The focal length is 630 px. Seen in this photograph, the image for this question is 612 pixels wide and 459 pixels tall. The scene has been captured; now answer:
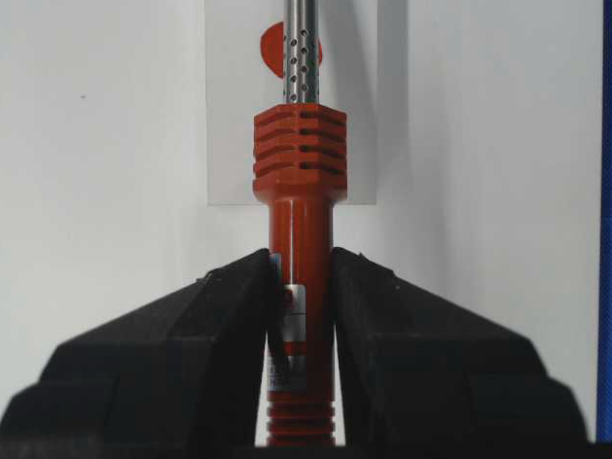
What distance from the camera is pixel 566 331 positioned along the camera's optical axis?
23.6 cm

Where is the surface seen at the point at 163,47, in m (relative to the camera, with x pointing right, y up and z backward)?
(-0.051, 0.065, -0.227)

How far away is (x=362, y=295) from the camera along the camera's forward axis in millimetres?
110

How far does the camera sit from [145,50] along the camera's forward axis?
0.227 m

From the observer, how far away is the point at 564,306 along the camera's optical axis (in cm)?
23.6

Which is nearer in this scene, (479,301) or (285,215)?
(285,215)

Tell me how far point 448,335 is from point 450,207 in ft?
0.505

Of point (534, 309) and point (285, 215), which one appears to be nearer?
point (285, 215)

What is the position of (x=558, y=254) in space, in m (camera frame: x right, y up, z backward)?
(0.094, -0.009, -0.235)

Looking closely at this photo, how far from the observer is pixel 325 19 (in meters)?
0.209

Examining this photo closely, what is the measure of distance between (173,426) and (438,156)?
182 millimetres

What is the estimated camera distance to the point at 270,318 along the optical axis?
150 millimetres

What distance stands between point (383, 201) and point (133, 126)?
0.094 meters

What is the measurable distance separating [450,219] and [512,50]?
6.6cm

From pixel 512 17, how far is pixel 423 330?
0.181m

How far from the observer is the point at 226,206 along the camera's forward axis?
229 millimetres

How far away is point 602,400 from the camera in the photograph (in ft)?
0.795

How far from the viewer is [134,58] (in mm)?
227

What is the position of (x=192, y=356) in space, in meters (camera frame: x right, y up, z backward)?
(-0.014, -0.016, -0.078)

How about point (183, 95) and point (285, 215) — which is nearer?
point (285, 215)
